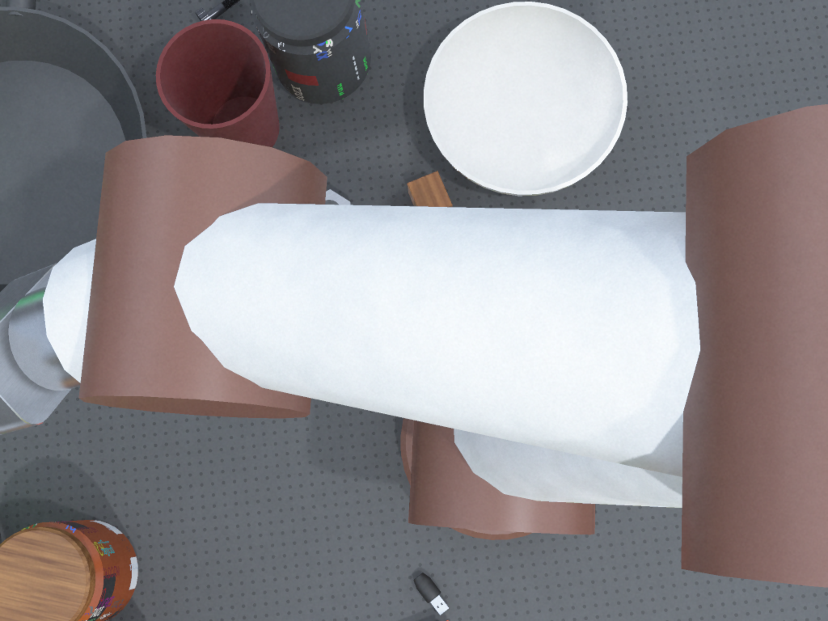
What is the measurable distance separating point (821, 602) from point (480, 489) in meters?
0.356

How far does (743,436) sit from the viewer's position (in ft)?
0.860

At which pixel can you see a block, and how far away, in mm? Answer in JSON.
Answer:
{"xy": [428, 192], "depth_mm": 812}

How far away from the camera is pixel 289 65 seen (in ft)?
2.577

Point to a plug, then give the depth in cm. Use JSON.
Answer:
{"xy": [430, 593], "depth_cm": 77.6}

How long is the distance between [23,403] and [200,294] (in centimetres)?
16.4

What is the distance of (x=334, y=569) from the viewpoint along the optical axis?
0.794 meters

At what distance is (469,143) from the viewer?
2.751 feet

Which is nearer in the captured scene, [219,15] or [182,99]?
[182,99]

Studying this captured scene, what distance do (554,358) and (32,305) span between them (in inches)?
12.81

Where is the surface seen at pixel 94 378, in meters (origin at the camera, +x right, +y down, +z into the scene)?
(-0.139, 0.030, 0.465)

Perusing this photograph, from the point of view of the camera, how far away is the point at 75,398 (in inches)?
32.47

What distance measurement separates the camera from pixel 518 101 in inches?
33.36

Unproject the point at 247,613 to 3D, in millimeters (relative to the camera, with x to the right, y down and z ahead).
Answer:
(-123, 224, 791)

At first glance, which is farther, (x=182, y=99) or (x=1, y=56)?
(x=1, y=56)

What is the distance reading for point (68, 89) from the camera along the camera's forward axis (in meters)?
0.865

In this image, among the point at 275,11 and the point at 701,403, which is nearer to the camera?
the point at 701,403

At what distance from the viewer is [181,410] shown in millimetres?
519

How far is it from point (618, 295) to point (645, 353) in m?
0.020
